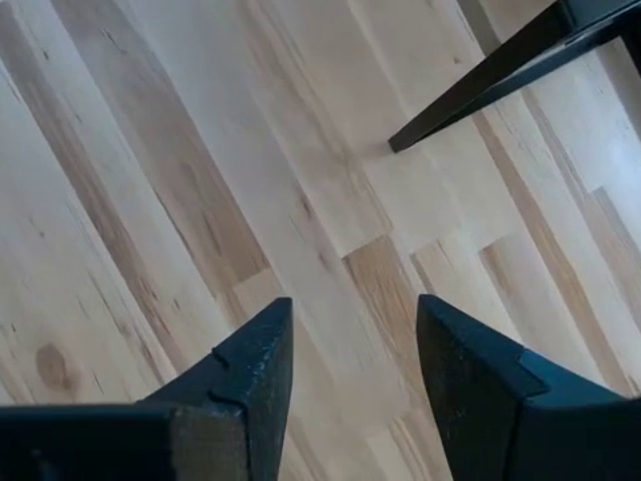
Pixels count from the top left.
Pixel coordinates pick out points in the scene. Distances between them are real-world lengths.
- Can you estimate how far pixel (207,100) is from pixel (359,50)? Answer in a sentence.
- Between pixel (359,50) and pixel (207,100), the distance is 11.2 cm.
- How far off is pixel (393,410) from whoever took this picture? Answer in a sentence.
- The depth of pixel (393,410) is 30.4 cm.
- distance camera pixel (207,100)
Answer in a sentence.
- The estimated depth of pixel (207,100) from the camera is 28.9 cm.
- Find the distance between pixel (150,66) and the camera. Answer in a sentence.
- Pixel (150,66) appears at a camera distance of 28.4 cm.
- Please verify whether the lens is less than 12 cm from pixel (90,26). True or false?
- false
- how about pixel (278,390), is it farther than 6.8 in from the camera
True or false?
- false
